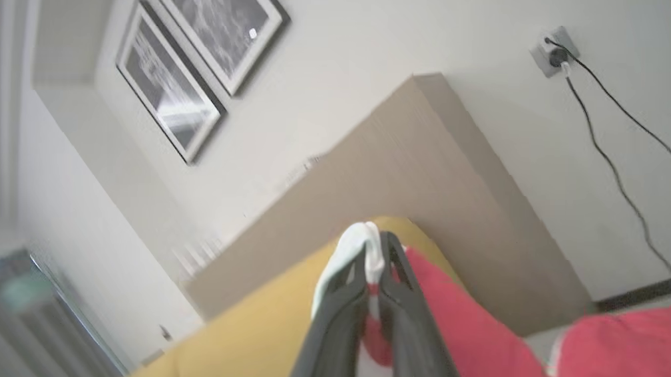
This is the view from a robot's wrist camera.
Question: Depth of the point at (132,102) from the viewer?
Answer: About 1769 millimetres from the camera.

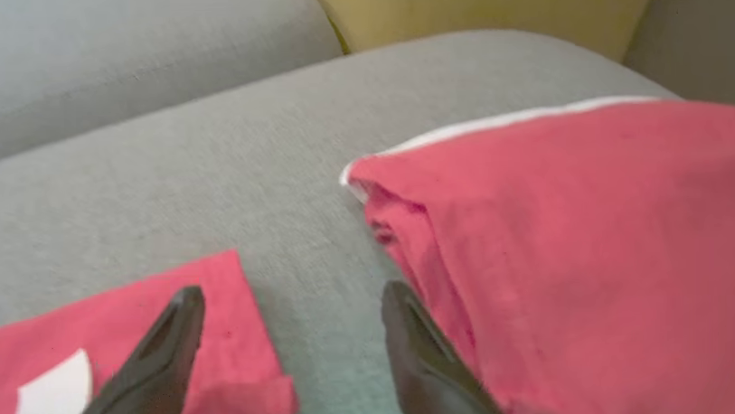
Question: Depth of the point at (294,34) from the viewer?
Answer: About 434 millimetres from the camera.

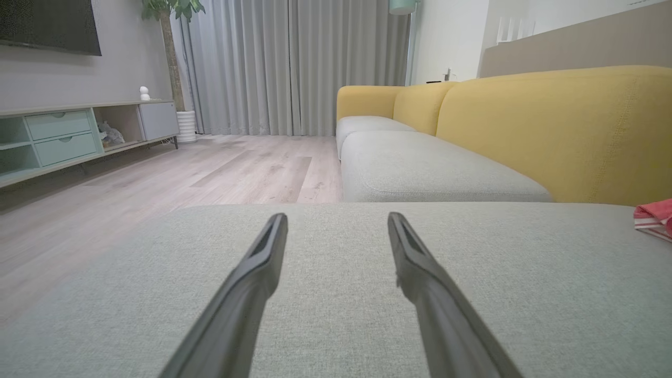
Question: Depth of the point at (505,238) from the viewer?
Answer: About 346 millimetres from the camera.

